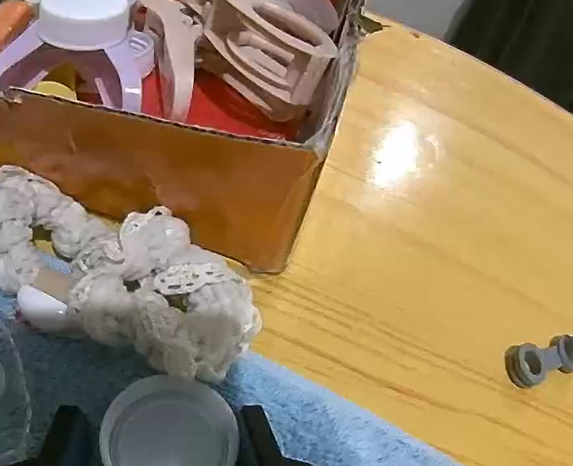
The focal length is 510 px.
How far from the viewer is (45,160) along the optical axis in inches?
4.92

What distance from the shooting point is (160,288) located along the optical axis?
0.389 ft

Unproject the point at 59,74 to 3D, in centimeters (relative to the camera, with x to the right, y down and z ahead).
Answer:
(-7.3, -5.6, 15.3)

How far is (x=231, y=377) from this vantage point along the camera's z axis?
126 mm

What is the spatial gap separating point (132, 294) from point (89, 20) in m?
0.085

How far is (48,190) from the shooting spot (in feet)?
0.430

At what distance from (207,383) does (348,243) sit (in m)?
0.074

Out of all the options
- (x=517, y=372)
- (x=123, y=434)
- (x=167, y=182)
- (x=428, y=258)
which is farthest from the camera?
(x=428, y=258)

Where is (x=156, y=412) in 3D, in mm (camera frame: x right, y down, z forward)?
(-29, 41, 108)

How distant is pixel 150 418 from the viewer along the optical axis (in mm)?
107

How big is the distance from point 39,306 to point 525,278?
0.572ft

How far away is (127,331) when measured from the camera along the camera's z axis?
109mm

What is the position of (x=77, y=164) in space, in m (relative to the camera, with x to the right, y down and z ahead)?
(-0.054, -0.019, 0.124)

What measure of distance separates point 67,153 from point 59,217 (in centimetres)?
2.0

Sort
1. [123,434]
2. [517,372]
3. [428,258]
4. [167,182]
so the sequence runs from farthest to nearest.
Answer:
1. [428,258]
2. [517,372]
3. [167,182]
4. [123,434]

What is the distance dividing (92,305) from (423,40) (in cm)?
24.9

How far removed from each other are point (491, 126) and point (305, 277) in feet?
0.481

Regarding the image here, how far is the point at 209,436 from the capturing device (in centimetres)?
10.7

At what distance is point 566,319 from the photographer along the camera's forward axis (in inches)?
7.13

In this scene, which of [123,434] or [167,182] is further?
[167,182]

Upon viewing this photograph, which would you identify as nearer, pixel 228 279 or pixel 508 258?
pixel 228 279

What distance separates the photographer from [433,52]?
0.894ft

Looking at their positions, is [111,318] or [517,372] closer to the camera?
[111,318]
